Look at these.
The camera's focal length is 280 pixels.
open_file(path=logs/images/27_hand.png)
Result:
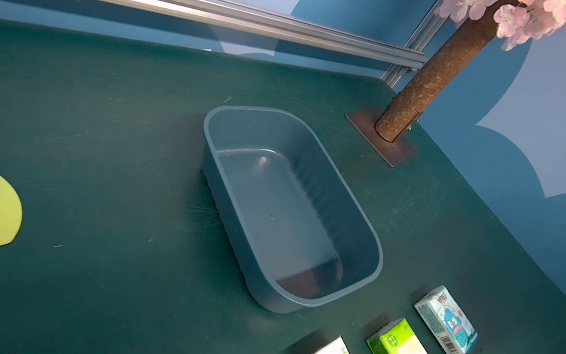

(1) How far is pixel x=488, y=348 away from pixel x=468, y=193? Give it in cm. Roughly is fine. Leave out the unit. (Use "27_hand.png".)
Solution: 33
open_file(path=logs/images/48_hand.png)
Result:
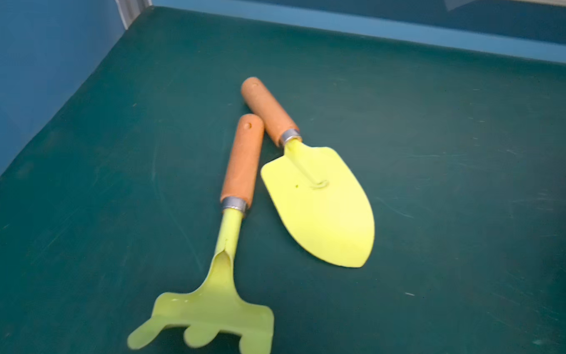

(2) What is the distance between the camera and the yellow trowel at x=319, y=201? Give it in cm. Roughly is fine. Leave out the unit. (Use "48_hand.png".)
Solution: 20
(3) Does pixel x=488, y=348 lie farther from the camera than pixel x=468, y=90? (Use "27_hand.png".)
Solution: no
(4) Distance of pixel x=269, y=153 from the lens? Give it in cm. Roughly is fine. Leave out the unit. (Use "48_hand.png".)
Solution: 23
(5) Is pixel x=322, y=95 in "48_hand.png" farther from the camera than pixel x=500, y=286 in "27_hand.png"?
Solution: no
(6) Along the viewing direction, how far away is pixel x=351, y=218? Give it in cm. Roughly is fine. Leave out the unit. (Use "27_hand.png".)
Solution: 35
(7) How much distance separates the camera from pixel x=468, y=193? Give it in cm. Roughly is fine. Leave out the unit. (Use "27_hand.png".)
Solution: 63
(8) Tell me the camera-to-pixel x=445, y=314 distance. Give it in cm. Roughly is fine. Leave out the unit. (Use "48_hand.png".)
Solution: 17
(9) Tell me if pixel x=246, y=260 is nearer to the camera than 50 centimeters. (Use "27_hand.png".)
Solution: yes
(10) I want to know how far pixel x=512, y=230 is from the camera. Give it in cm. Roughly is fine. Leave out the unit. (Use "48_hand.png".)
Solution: 21
